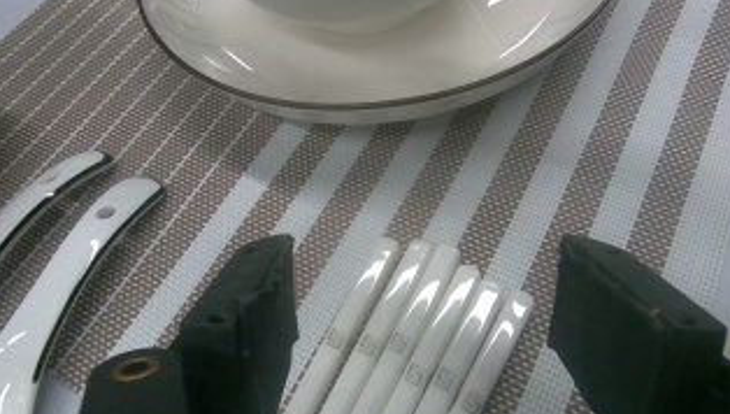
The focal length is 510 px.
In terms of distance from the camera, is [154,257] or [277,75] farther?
[277,75]

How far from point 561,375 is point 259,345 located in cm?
9.4

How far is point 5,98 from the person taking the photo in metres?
0.218

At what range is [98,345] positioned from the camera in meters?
0.155

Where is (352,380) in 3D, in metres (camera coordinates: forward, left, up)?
(0.133, 0.003, -0.046)

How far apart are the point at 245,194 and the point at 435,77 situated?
79mm

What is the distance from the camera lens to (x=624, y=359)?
73 millimetres

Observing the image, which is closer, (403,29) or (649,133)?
(649,133)

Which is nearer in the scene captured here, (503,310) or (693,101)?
(503,310)

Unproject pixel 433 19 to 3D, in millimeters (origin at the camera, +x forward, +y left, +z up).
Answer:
(199, -27, 72)

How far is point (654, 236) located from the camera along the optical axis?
0.492 ft

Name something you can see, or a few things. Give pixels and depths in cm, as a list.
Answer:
- striped placemat [605, 131]: 17.2 cm

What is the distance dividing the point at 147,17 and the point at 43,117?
0.227ft

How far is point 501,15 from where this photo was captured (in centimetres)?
19.6

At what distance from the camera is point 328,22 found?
0.539ft

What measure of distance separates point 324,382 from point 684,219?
4.67 inches

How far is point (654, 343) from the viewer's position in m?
0.066

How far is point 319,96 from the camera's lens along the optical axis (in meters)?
0.182
